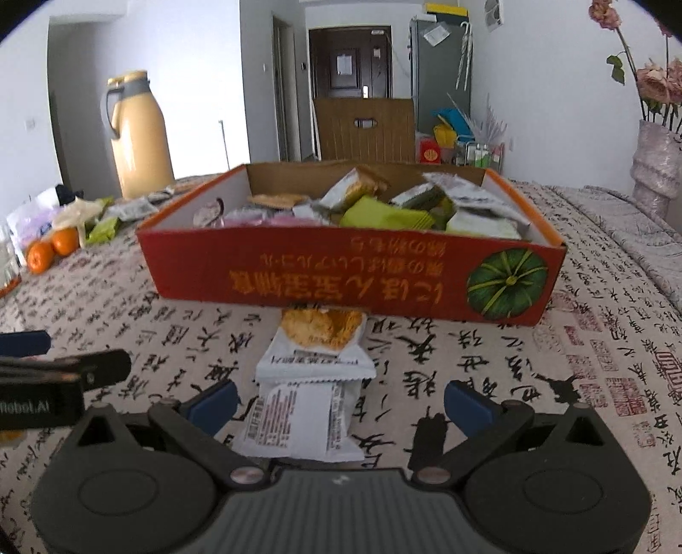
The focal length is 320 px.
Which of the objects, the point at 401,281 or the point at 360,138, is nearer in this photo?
the point at 401,281

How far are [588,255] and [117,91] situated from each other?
35.84 inches

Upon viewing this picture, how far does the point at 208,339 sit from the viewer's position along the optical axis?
8.46 inches

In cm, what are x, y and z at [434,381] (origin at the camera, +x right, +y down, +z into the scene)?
(5.5, 4.4, 17.9)

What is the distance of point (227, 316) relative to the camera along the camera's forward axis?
23.5 centimetres

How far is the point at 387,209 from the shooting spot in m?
0.229

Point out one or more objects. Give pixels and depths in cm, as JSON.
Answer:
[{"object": "red cardboard box", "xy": [350, 272], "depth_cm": 20.8}, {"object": "cracker packet", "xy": [317, 341], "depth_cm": 18.8}]

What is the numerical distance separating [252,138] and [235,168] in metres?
2.640

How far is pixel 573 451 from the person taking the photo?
5.3cm

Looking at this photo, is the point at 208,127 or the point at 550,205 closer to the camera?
the point at 550,205

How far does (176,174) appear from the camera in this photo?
8.724ft

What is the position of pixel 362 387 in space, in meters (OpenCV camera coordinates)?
(0.011, 0.046, 0.178)

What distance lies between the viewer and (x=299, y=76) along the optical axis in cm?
335.9

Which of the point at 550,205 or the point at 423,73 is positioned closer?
the point at 550,205

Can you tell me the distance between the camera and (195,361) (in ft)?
0.648

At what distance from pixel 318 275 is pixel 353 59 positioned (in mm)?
4817

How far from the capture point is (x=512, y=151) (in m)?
1.514

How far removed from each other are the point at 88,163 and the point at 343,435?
430.6 centimetres
